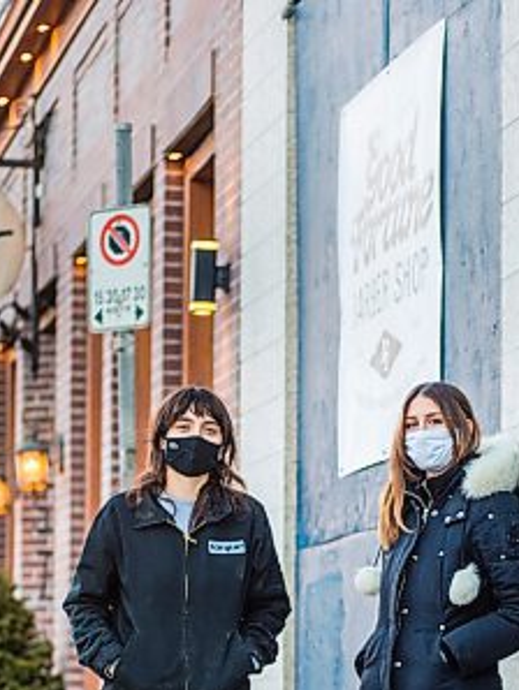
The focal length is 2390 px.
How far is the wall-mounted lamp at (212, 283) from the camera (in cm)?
1122.7
